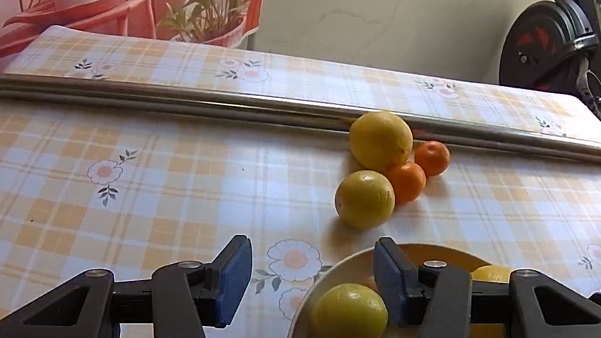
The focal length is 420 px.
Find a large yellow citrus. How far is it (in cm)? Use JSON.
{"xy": [380, 141], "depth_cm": 37.2}
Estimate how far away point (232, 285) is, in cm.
11.2
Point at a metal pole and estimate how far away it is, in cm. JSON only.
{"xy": [205, 102], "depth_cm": 40.6}
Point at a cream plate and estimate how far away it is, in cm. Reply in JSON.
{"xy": [301, 332], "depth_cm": 23.0}
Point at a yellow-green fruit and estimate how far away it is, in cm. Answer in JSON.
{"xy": [365, 199], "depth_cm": 31.6}
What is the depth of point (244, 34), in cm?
128.0
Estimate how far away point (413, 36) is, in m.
1.567
